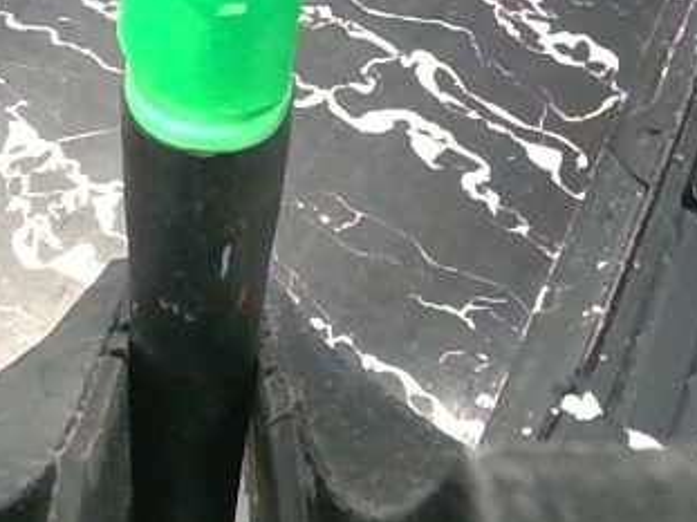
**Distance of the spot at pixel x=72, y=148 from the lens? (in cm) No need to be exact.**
Roughly 43 centimetres.

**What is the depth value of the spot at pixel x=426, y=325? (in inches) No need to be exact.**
Roughly 18 inches.

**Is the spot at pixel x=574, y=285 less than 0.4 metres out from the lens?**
No.

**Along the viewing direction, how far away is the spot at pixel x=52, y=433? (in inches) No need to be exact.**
Roughly 3 inches.

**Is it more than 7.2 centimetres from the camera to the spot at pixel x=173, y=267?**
Yes.

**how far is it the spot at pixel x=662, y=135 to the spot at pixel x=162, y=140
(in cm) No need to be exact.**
Roughly 49 centimetres.

